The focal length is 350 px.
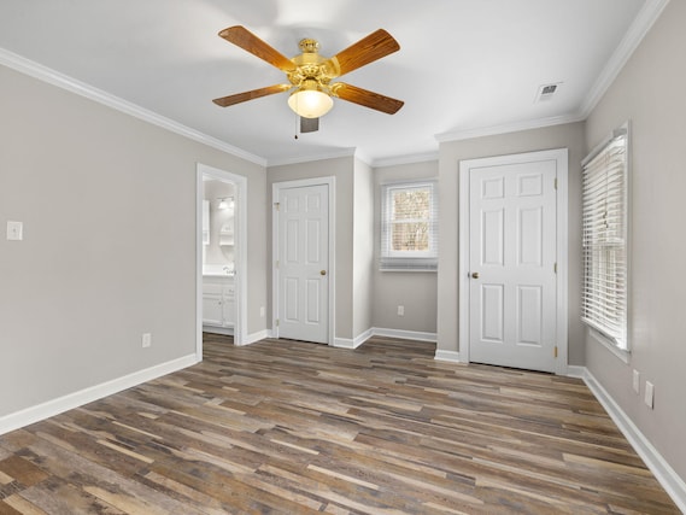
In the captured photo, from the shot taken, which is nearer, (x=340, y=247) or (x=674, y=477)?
(x=674, y=477)

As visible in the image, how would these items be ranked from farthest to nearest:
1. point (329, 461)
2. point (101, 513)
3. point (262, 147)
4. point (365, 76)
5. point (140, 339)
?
1. point (262, 147)
2. point (140, 339)
3. point (365, 76)
4. point (329, 461)
5. point (101, 513)

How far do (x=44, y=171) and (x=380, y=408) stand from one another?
3026mm

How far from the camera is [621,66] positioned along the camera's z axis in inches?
93.2

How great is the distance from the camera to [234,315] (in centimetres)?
465

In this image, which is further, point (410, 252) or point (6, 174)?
point (410, 252)

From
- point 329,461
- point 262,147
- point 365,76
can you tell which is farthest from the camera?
point 262,147

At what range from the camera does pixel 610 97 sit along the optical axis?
2604 millimetres

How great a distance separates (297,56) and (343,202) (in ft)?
7.42

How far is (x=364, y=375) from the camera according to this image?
3.39 m

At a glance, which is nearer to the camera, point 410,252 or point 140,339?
point 140,339

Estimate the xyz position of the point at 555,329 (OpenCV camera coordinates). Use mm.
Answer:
(2072, 707, 3414)

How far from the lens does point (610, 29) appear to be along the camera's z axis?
2.08m

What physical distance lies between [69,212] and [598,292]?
421 cm

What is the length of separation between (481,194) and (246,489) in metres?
3.30

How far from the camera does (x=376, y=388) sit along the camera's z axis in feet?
10.0

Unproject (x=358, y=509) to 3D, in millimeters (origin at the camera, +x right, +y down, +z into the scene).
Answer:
(72, 1162, 1597)

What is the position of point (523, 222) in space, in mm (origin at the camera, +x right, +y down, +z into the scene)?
(1819, -351, 3512)

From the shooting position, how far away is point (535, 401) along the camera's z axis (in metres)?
2.81

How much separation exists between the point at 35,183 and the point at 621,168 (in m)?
4.04

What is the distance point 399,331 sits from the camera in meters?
4.88

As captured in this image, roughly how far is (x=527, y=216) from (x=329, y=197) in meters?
2.28

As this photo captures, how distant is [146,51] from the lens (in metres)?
2.24
